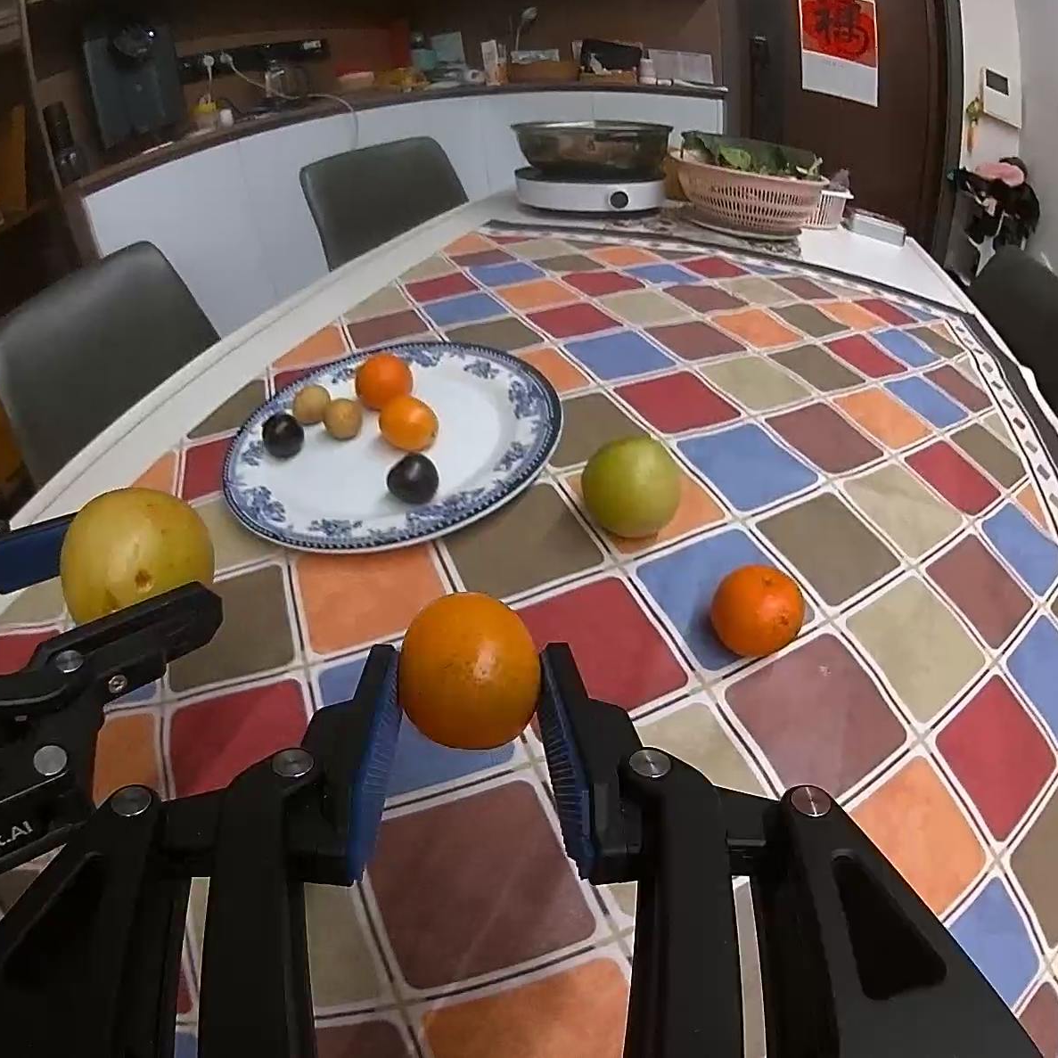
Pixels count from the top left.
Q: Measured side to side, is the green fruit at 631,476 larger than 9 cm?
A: no
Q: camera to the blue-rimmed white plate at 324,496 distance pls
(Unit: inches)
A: 12.3
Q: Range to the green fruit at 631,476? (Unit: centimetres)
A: 24.1
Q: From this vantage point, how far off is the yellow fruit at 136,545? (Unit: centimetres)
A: 12.2
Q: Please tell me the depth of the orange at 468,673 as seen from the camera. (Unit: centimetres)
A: 10.4
